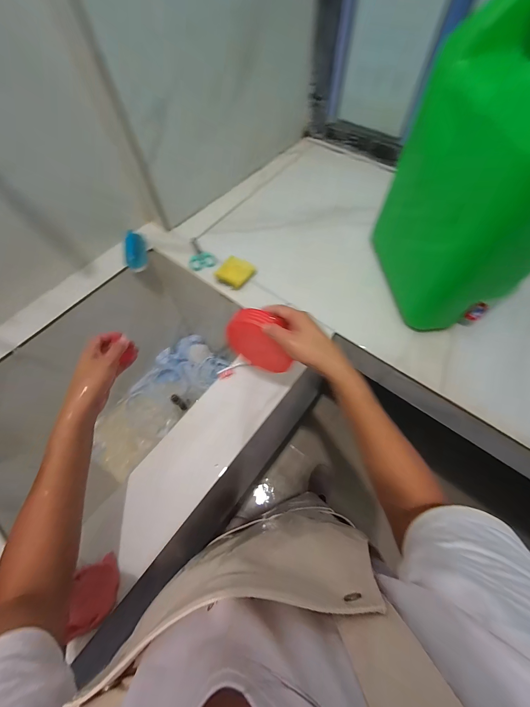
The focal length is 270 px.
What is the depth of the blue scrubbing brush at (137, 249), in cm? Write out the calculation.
Edges: (134, 231), (135, 272)
True span across the view ≈ 10.6 cm
Span in the image = sqrt((135 - 134)^2 + (272 - 231)^2) = 41 px
Distance from the camera = focal length * true span / span in the image = 270 * 10.6 / 41 = 69.8 cm
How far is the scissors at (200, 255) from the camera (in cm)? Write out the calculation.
Edges: (196, 238), (196, 272)
True span across the view ≈ 8.9 cm
Span in the image = 272 - 238 = 34 px
Distance from the camera = focal length * true span / span in the image = 270 * 8.9 / 34 = 70.7 cm
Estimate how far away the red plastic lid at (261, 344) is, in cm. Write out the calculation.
Edges: (226, 327), (286, 327)
True span across the view ≈ 9.8 cm
Span in the image = 286 - 226 = 60 px
Distance from the camera = focal length * true span / span in the image = 270 * 9.8 / 60 = 44.1 cm
